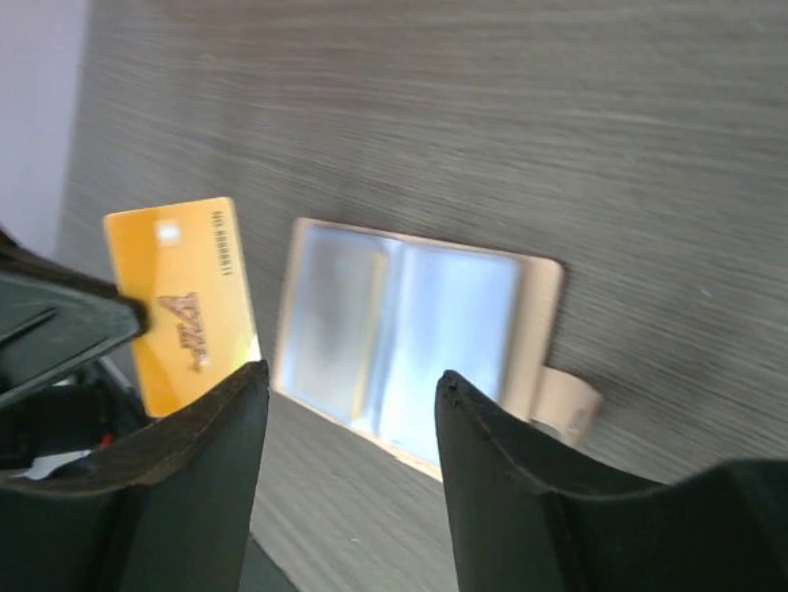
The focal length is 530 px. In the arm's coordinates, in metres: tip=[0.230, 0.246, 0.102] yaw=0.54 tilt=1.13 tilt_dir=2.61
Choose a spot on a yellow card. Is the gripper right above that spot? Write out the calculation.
Yellow card: pixel (175, 254)
Going straight down, the gripper lands at: (502, 367)
Error right in the picture ≈ -0.087 m
Error up in the picture ≈ 0.044 m
Picture right, in the arm's axes = (cos(yaw), sin(yaw)) = (cos(0.54), sin(0.54)) = (0.858, 0.514)
Picture up, in the arm's axes = (-sin(yaw), cos(yaw)) = (-0.514, 0.858)
Move = error right × picture right + error up × picture up = -0.087 × (0.858, 0.514) + 0.044 × (-0.514, 0.858) = (-0.097, -0.007) m
Goal = tip + move = (0.230, 0.246) + (-0.097, -0.007) = (0.133, 0.239) m
Length of the move = √((-0.097)² + (-0.007)²) = 0.097 m
Lined up (within 0.02 m)? 0.097 ≥ 0.02, so no
